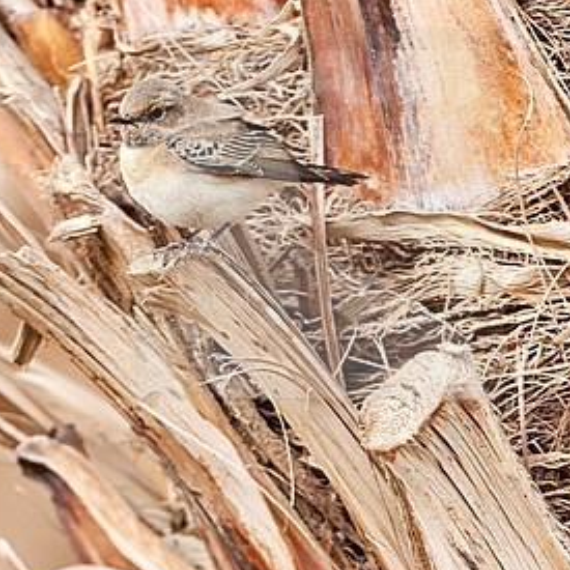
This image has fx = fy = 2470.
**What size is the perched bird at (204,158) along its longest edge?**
About 0.14 m

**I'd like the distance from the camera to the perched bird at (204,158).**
About 1.31 m

